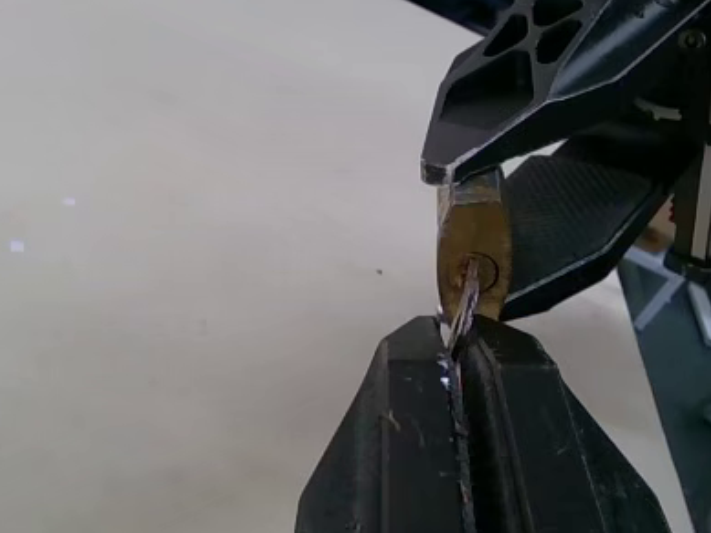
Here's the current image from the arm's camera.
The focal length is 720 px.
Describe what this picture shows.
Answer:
Black gripper jaws at the bottom hold a thin silvery key at a brass lock-like piece, which is held by another black gripper above a pale surface.
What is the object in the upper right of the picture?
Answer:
It is another black robot gripper with cut-out openings in its finger.
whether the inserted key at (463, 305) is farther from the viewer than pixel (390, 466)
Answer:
Yes.
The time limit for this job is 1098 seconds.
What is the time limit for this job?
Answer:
1098 seconds
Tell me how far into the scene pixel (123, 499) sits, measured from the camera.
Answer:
Depth: 19.7 cm.
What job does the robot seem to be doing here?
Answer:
It seems to be putting a key into a brass lock or taking it out.
